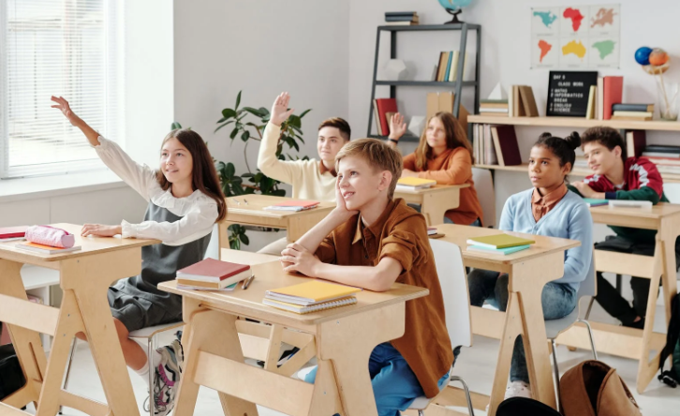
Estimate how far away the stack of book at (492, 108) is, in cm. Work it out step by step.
Edge pixels: (479, 107), (508, 108)
Physical span ≈ 18.9 cm
Span in the image = √((508 - 479)² + (108 - 107)²) = 29 px
Focal length ≈ 810 px
Distance = focal length × physical span / span in the image = 810 × 18.9 / 29 = 527.9 cm
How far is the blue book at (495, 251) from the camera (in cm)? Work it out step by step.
Edge pixels: (467, 248), (528, 248)
Physical span ≈ 19.7 cm
Span in the image = 528 - 467 = 61 px
Distance = focal length × physical span / span in the image = 810 × 19.7 / 61 = 261.6 cm
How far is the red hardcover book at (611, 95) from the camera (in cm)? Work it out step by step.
Edge pixels: (609, 75), (609, 119)
Physical span ≈ 25.8 cm
Span in the image = 119 - 75 = 44 px
Distance = focal length × physical span / span in the image = 810 × 25.8 / 44 = 475.0 cm
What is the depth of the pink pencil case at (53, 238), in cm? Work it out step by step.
Edge pixels: (25, 231), (74, 242)
Physical span ≈ 15.7 cm
Span in the image = √((74 - 25)² + (242 - 231)²) = 50 px
Distance = focal length × physical span / span in the image = 810 × 15.7 / 50 = 254.3 cm
